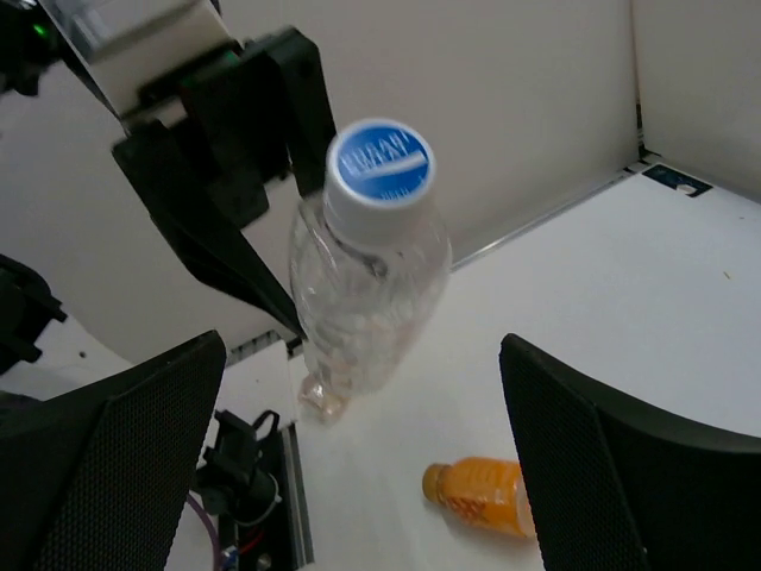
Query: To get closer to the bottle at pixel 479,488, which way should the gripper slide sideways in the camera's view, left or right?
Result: right
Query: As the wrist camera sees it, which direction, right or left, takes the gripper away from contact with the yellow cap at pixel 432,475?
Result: left
